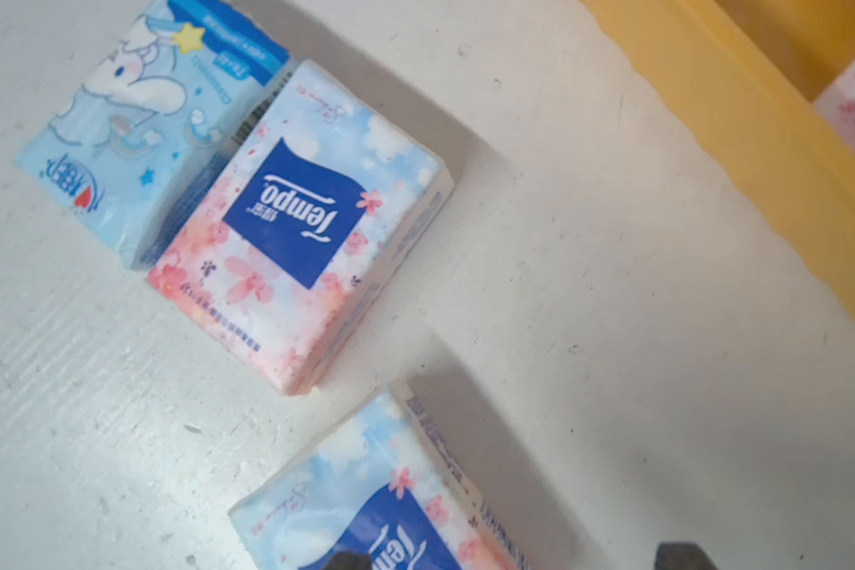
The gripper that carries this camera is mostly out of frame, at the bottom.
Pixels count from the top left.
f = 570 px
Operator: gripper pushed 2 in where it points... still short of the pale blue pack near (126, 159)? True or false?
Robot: true
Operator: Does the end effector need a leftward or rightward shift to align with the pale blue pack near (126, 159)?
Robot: left
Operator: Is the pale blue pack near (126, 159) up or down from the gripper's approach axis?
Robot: up
